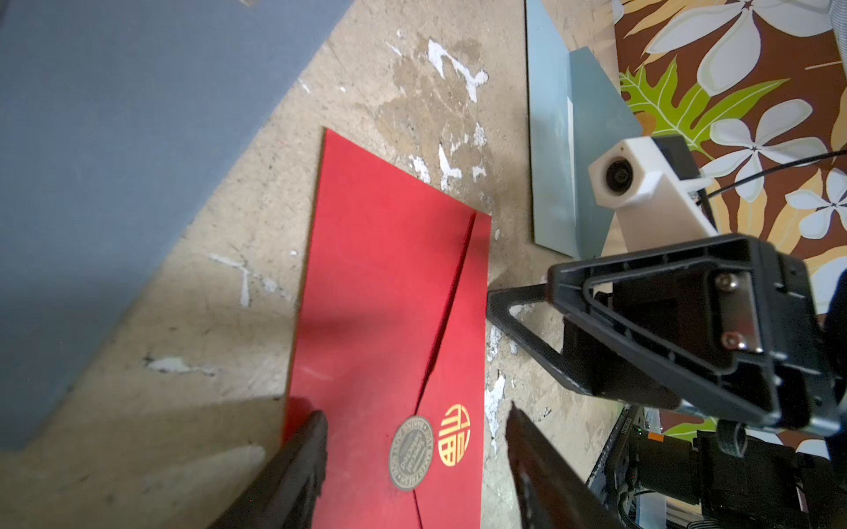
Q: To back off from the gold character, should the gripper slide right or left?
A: Left
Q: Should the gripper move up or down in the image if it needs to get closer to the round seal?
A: Down
